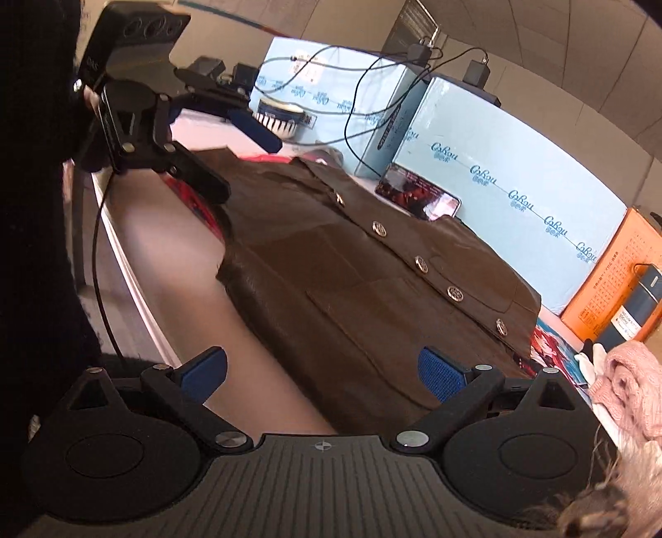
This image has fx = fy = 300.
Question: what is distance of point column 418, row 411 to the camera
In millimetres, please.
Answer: 166 millimetres

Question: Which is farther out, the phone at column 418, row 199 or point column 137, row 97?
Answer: the phone at column 418, row 199

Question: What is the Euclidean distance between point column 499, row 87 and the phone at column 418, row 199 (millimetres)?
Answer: 3880 millimetres

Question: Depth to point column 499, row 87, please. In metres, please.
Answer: 2.915 metres

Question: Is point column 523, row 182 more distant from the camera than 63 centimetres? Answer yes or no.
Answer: no

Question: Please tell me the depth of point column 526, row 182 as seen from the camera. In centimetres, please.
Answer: 45.3 centimetres

